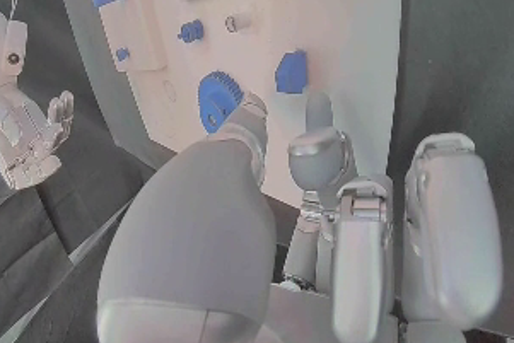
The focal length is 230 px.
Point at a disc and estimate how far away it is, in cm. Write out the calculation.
Pixel: (217, 101)
Edges: (199, 117), (230, 78)
Apparent span = √((230 − 199)² + (117 − 78)²) = 50 px
True span ≈ 4.4 cm
Depth = focal length × true span / apparent span = 230 × 4.4 / 50 = 20.2 cm
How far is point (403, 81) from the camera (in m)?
0.116
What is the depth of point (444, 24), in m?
0.089
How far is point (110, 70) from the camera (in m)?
0.395
